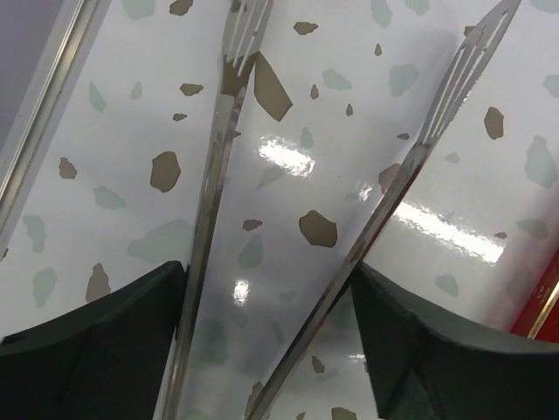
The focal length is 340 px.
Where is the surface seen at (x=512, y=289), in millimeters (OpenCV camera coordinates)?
(100, 33, 148)

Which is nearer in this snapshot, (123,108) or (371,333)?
(371,333)

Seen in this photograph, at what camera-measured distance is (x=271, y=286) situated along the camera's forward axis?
15.6 cm

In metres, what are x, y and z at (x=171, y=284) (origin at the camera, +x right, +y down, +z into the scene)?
(-0.044, 0.028, 0.130)

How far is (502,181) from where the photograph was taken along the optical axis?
5.78 inches

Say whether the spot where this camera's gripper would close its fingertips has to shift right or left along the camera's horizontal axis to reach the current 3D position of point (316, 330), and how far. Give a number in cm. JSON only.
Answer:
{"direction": "right", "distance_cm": 2.2}

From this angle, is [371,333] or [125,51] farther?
[125,51]

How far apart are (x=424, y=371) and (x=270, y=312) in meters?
0.09

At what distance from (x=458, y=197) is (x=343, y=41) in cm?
8.5

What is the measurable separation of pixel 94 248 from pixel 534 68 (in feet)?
0.70

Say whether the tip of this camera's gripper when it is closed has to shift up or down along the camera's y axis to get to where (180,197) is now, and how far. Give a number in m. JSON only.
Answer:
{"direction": "up", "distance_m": 0.032}

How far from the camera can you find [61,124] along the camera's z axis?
16.1cm

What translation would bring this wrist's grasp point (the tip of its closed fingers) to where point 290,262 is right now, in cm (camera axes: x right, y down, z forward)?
(1.1, -0.2, 0.6)

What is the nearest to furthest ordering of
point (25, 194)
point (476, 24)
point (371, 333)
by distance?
point (371, 333), point (476, 24), point (25, 194)

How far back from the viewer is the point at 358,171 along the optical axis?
15.1 cm

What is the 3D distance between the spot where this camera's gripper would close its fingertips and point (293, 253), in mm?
15

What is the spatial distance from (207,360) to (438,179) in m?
0.13

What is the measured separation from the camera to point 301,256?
15.4 cm

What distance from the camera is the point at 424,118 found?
0.15m

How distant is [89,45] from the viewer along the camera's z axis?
0.531 feet

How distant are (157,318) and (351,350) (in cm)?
8.7

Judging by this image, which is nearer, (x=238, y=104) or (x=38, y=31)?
(x=238, y=104)

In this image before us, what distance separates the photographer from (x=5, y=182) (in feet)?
0.60

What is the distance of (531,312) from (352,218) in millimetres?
80

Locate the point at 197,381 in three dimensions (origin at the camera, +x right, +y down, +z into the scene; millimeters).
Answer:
(-41, 79, 159)

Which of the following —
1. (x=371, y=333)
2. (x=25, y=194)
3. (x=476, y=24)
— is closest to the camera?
(x=371, y=333)

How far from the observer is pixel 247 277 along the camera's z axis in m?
0.16
